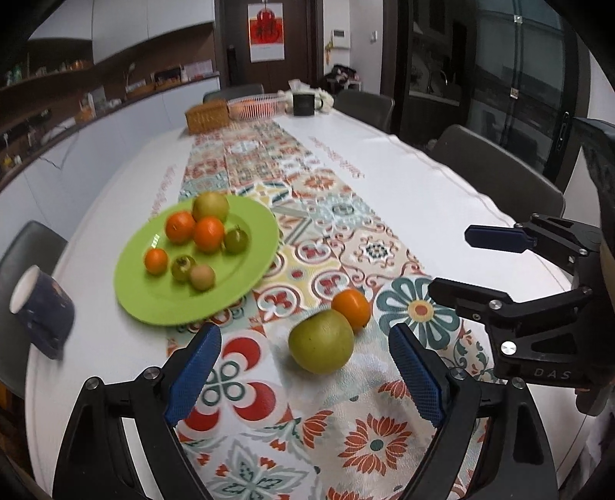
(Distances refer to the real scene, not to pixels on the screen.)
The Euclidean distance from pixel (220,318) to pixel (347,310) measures 11.9 centimetres.
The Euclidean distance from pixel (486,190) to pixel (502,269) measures 24.9 centimetres.
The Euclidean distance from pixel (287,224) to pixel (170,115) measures 181.2 centimetres.
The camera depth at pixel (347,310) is 18.9 centimetres.
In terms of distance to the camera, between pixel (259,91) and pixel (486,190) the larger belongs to pixel (259,91).
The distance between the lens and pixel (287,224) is 30.7 centimetres.
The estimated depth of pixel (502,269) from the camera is 24.6 centimetres.
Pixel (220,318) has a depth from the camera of 21.2 centimetres.
